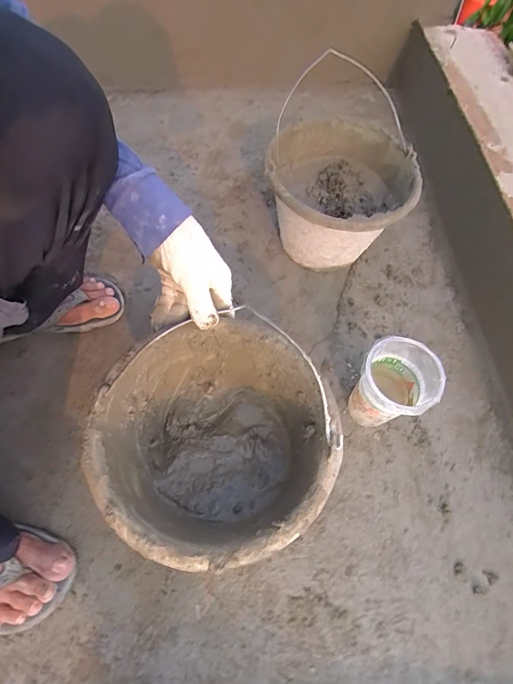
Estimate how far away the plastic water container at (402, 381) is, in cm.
50.1
